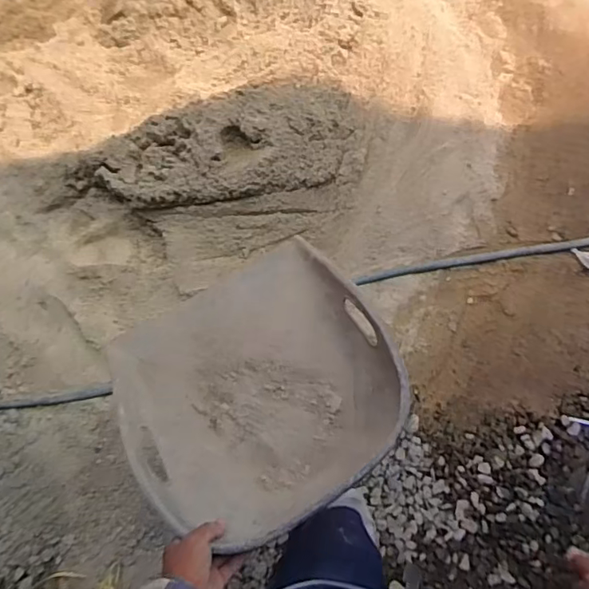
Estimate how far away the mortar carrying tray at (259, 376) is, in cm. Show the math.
Edge pixels: (134, 477), (387, 330)
Physical size ≈ 41.7 cm
Apparent size = √((387 − 134)² + (477 − 330)²) = 293 px
Focal length ≈ 530 px
Distance = focal length × physical size / apparent size = 530 × 41.7 / 293 = 75.4 cm
